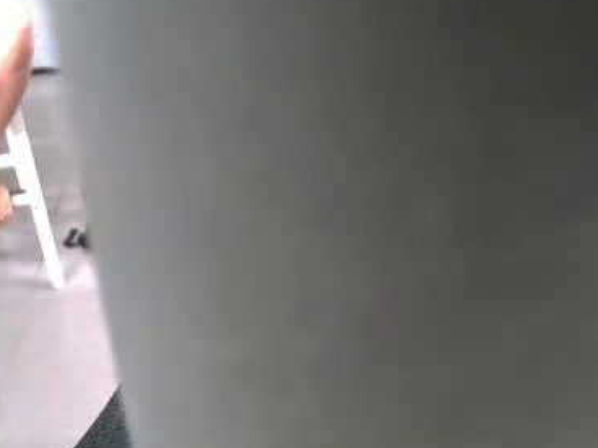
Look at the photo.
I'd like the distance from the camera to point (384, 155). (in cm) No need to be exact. approx. 5 cm
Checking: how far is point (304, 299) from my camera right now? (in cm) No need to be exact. approx. 5 cm
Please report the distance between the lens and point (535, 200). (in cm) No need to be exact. approx. 5 cm
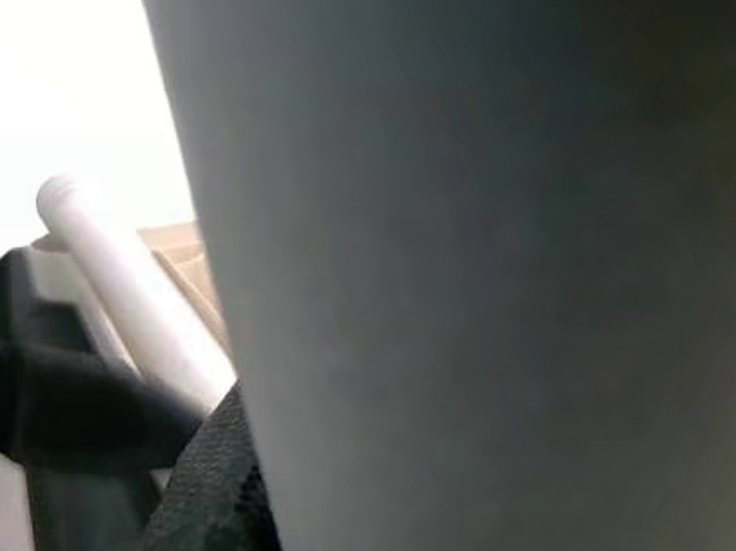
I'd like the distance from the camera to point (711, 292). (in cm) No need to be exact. approx. 5 cm
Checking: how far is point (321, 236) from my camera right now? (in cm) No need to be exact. approx. 5 cm
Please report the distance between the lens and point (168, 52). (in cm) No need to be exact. approx. 5 cm
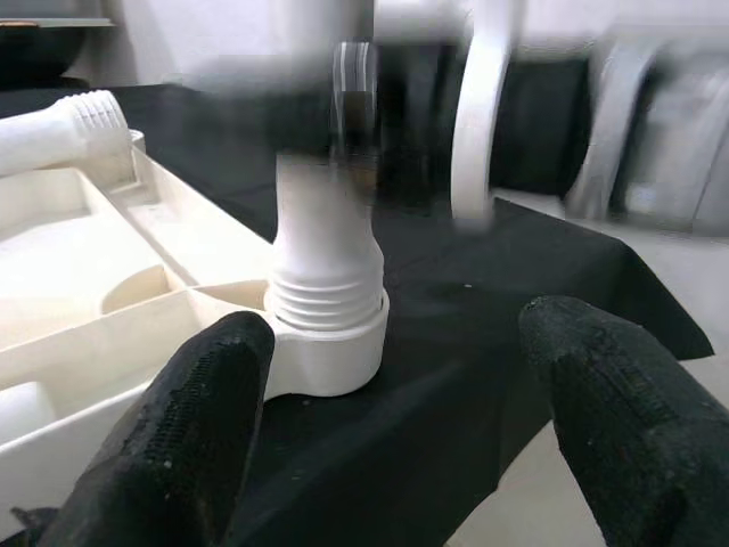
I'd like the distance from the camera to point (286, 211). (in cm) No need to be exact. approx. 19 cm
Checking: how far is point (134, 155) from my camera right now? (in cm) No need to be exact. approx. 42 cm
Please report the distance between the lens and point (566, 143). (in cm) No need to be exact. approx. 13 cm
